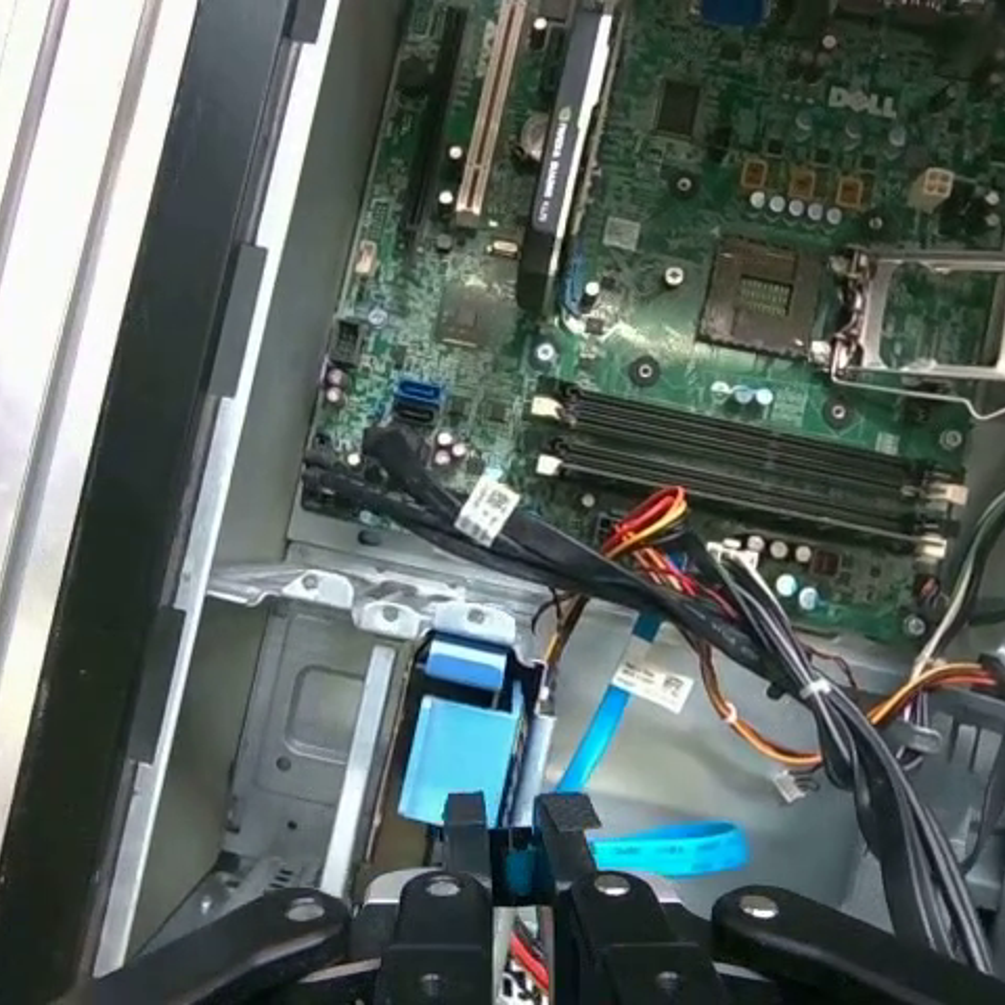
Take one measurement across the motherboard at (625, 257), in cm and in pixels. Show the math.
Actual span ≈ 24.1 cm
Opposite edges: (366, 202), (992, 336)
Span in pixels = √((992 − 366)² + (336 − 202)²) = 640 px
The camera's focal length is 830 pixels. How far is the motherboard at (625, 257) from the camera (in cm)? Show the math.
Distance = focal length × actual span ÷ span in pixels = 830 × 24.1 ÷ 640 = 31.3 cm
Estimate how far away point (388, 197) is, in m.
0.326
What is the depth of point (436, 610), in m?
0.179
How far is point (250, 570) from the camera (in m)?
0.232
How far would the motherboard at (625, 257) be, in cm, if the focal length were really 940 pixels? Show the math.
Distance = focal length × actual span ÷ span in pixels = 940 × 24.1 ÷ 640 = 35.4 cm
